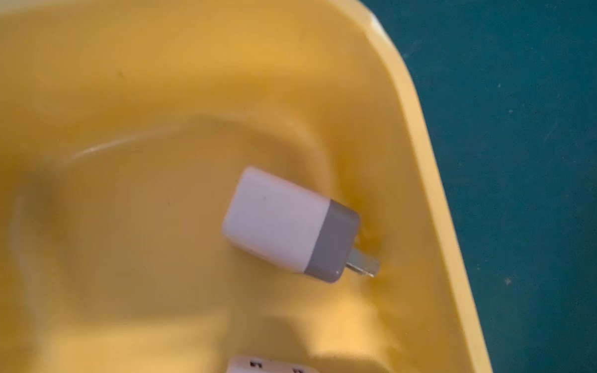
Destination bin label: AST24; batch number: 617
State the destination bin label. AST24
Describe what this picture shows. A white and grey plug with metal prongs lies in a yellow plastic container on a dark teal surface, with part of another pale object at the bottom edge.
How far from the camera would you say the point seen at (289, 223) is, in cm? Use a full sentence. Relative to the camera, the point seen at (289, 223) sits at a depth of 12.1 centimetres.
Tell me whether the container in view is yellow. Yes, it is.
